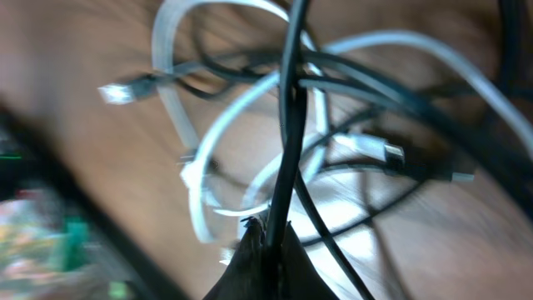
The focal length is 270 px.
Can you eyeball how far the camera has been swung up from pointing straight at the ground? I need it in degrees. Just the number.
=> 35
